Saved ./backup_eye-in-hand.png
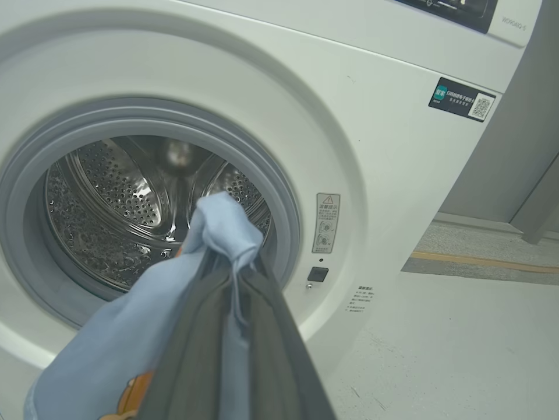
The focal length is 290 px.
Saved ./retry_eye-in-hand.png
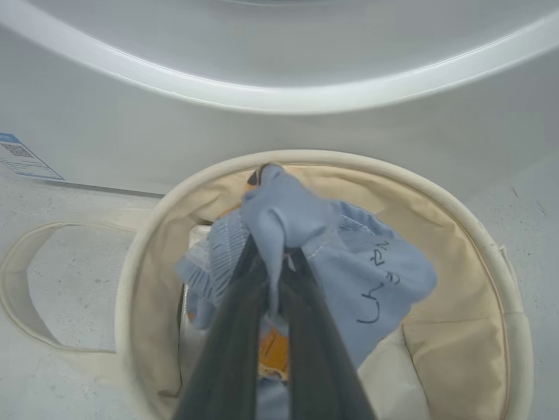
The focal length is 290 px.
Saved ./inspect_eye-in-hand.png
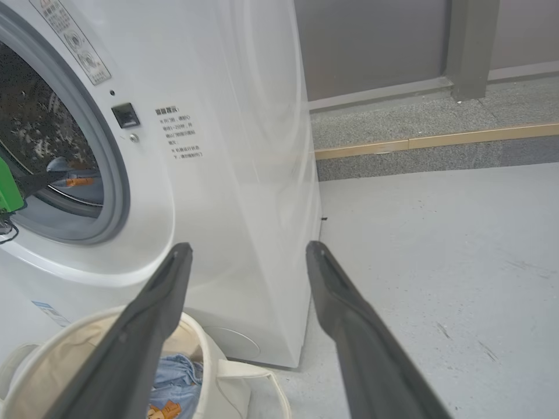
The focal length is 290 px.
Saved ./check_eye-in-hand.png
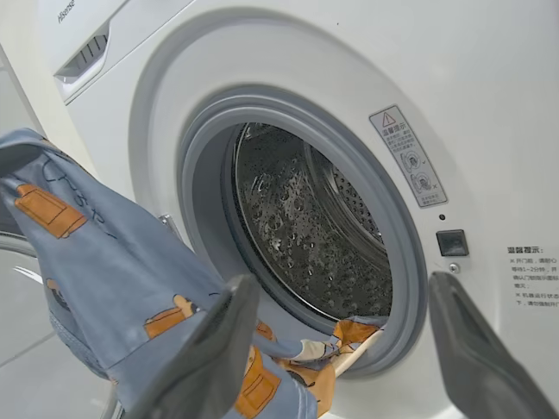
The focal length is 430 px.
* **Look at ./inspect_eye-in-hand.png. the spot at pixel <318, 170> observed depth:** 97.8 centimetres
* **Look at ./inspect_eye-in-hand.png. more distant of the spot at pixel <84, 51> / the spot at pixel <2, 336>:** the spot at pixel <2, 336>
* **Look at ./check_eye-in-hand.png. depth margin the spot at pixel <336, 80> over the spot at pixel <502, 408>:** 26.6 centimetres
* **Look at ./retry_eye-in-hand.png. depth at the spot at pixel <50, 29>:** 19.1 centimetres
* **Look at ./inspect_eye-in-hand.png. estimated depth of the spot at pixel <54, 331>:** 70.6 centimetres
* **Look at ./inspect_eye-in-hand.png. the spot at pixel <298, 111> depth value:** 53.5 centimetres
